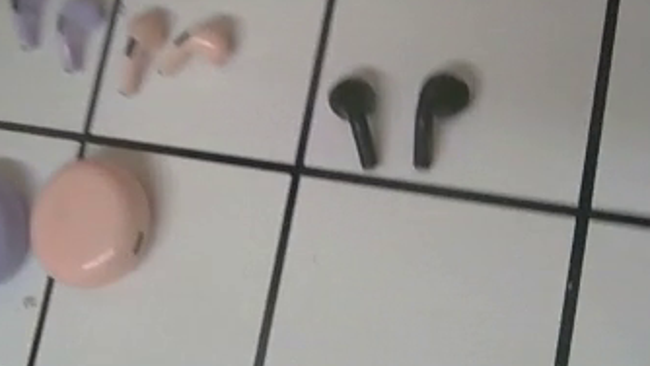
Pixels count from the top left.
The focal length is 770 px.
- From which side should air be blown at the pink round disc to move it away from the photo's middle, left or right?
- Right
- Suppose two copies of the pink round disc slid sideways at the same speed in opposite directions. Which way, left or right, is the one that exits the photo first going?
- Left
